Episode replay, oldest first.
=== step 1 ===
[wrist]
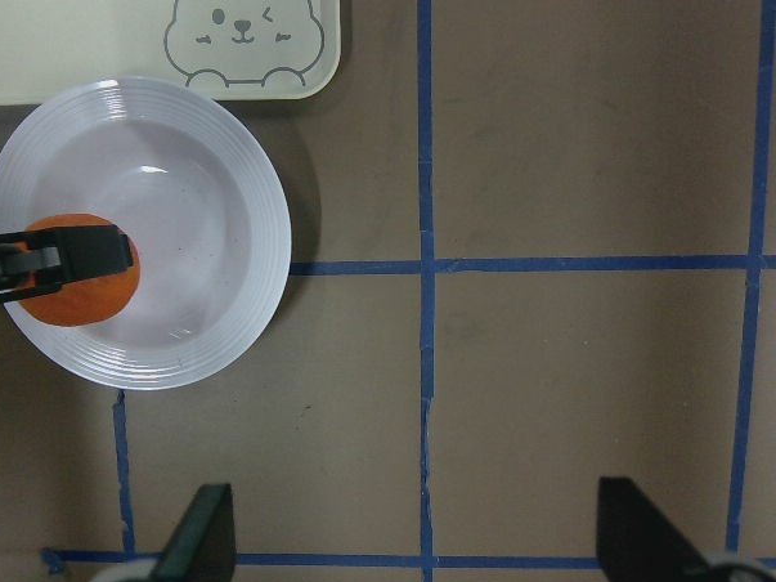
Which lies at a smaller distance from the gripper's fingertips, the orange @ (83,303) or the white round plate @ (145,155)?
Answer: orange
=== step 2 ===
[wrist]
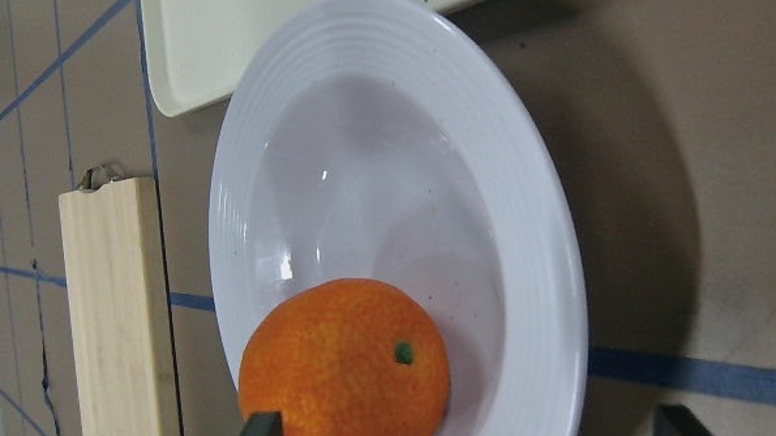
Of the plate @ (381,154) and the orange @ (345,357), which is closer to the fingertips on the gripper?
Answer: orange
